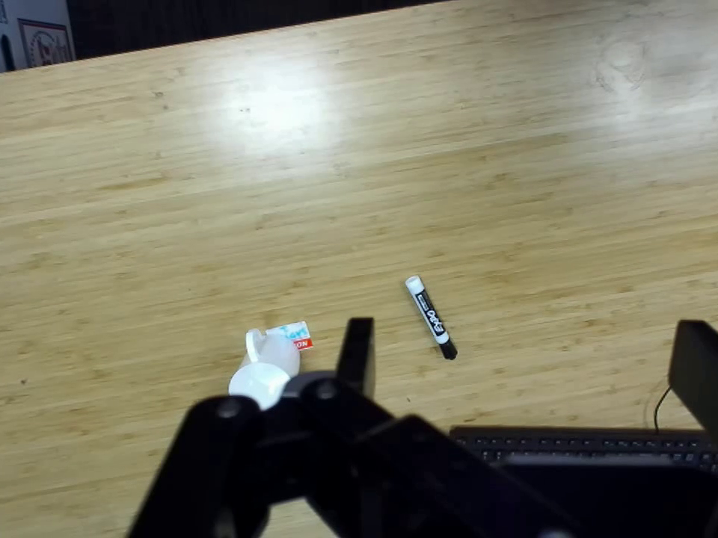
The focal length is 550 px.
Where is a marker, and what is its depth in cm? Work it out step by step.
Position in the image: (415, 286)
Opposite edges: (410, 278), (454, 358)
Span in pixels = sqrt((454 - 410)^2 + (358 - 278)^2) = 91 px
Real span: about 11.7 cm
Distance = focal length * real span / span in pixels = 550 * 11.7 / 91 = 70.7 cm
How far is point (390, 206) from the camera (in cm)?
63.8
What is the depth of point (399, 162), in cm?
62.1
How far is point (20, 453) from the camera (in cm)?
71.5
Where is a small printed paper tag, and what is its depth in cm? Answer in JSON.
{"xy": [295, 331], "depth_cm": 68.2}
